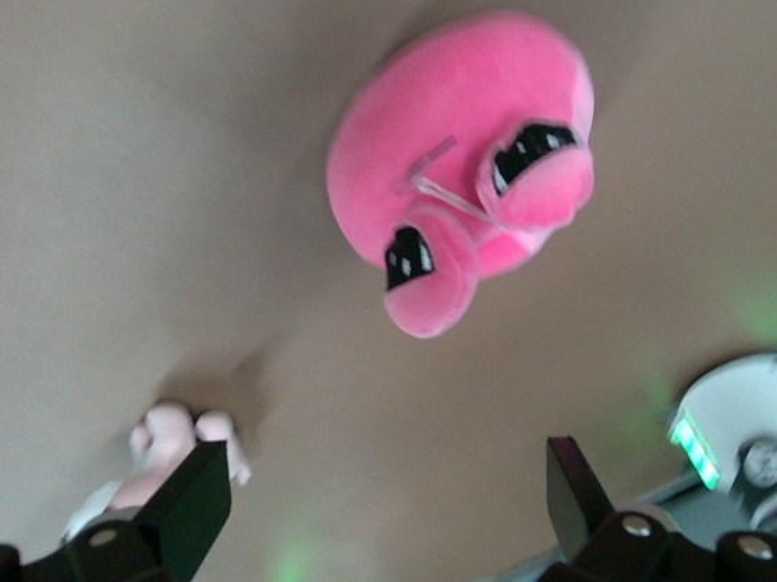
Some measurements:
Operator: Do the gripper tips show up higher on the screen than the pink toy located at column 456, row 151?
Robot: nope
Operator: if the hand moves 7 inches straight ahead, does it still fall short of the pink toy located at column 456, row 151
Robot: nope
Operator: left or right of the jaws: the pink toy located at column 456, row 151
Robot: right
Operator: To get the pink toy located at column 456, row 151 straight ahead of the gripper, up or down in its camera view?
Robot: up
